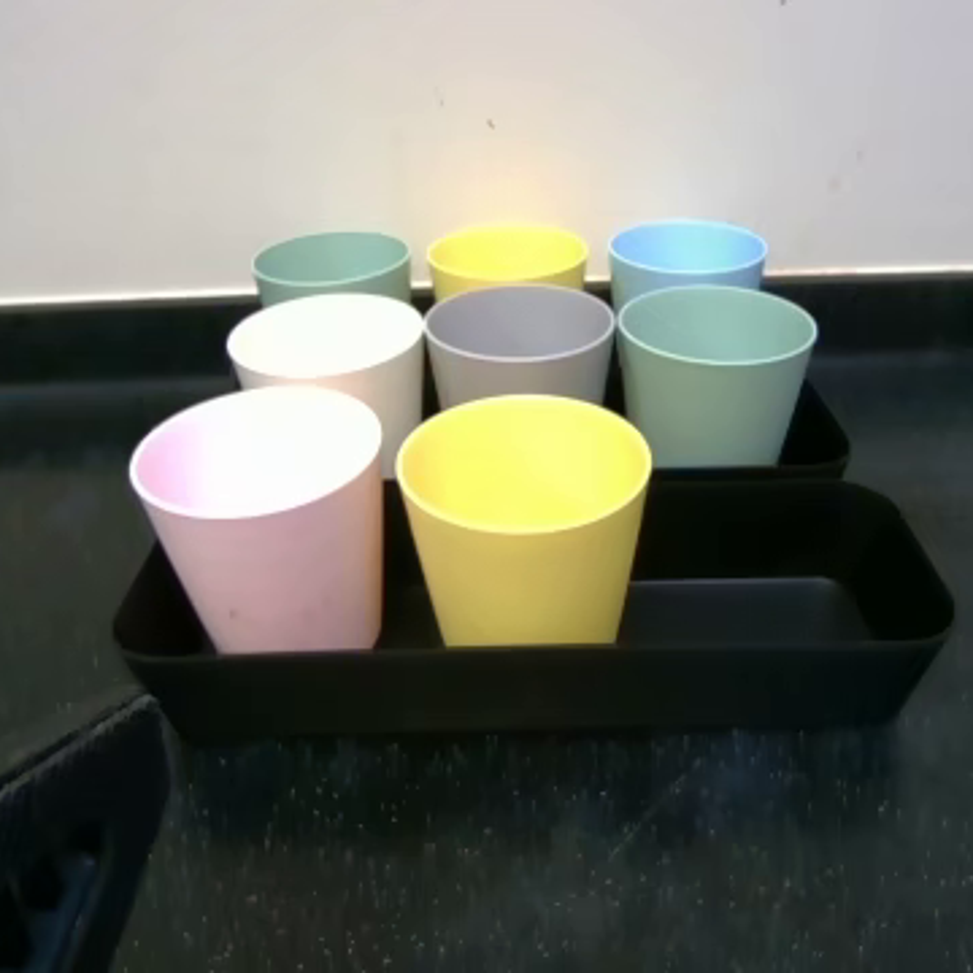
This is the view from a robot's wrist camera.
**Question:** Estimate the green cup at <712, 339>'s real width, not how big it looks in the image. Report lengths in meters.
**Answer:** Looks like 0.066 m.

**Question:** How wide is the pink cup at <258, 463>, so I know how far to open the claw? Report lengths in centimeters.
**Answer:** Approximately 6.6 cm.

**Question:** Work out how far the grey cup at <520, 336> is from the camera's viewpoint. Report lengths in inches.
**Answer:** It's 14.6 in away.

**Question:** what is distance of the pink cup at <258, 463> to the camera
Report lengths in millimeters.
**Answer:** Somewhere near 297 mm.

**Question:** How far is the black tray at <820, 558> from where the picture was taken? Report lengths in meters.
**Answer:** 0.337 m.

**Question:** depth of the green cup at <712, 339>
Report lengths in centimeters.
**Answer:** Roughly 36.2 cm.

